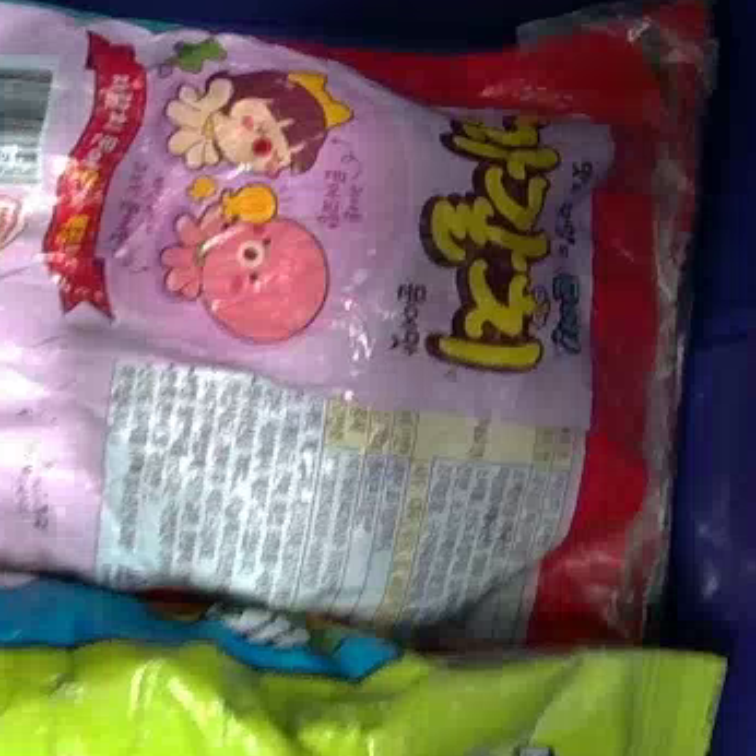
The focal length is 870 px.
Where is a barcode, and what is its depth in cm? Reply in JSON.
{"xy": [16, 123], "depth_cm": 18.7}
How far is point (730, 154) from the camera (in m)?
0.20
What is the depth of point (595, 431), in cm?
19.1
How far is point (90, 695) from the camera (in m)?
0.16
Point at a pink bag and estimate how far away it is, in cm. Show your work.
Pixel: (339, 352)
Edges: (183, 591), (238, 36)
Apparent size = √((238 − 183)² + (591 − 36)²) = 558 px
Actual size ≈ 12.6 cm
Distance = focal length × actual size / apparent size = 870 × 12.6 / 558 = 19.6 cm
